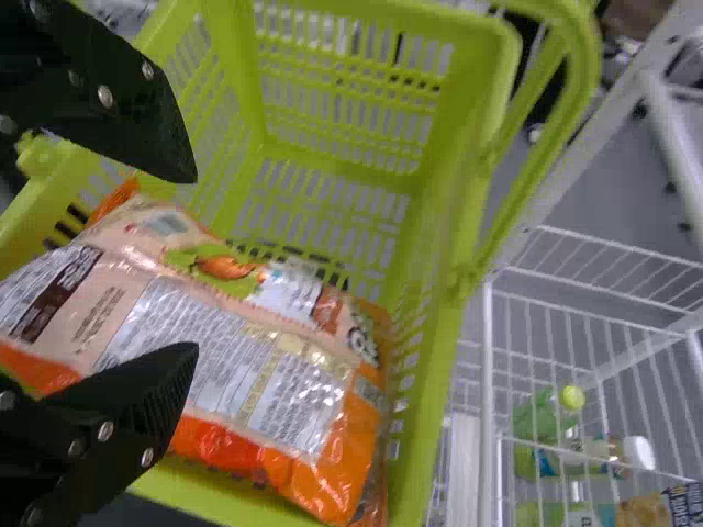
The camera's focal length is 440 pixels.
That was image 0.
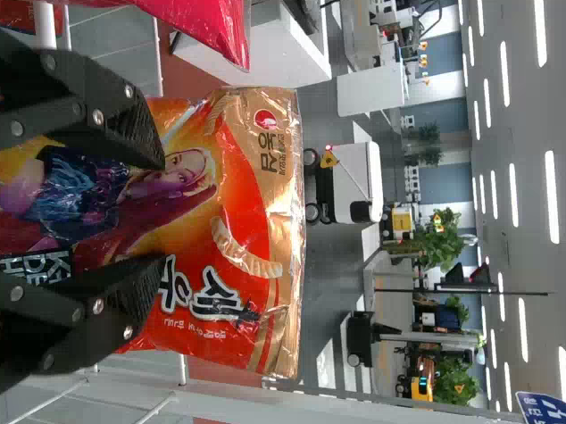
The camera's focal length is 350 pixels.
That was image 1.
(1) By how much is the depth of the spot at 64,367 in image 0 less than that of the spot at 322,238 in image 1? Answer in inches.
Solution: 147.7 inches
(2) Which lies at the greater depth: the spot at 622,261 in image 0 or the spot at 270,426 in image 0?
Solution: the spot at 622,261 in image 0
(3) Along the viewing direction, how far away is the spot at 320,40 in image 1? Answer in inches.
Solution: 83.9 inches
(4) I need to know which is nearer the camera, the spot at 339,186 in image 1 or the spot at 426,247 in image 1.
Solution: the spot at 339,186 in image 1
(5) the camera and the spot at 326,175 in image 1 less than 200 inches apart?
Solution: yes
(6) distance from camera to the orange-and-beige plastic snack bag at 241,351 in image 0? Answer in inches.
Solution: 8.3 inches
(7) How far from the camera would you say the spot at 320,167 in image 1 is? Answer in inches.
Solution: 128.8 inches
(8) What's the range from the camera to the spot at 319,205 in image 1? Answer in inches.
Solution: 128.0 inches
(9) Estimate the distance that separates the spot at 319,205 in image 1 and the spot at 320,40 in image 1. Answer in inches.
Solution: 59.1 inches
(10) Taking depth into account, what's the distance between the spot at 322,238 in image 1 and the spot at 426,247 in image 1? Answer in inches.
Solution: 142.4 inches
